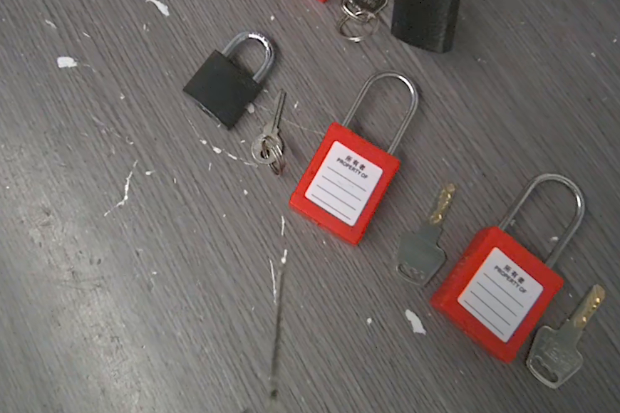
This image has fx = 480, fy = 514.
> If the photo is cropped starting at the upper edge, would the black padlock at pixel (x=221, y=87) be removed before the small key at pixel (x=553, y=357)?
yes
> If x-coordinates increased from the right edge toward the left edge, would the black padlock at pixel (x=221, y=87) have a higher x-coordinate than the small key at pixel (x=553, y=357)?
yes
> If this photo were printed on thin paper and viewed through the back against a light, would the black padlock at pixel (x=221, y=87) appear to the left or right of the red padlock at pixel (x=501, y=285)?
right
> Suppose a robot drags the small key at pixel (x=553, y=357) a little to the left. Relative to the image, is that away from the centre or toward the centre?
toward the centre
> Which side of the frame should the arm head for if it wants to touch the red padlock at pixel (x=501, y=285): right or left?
right
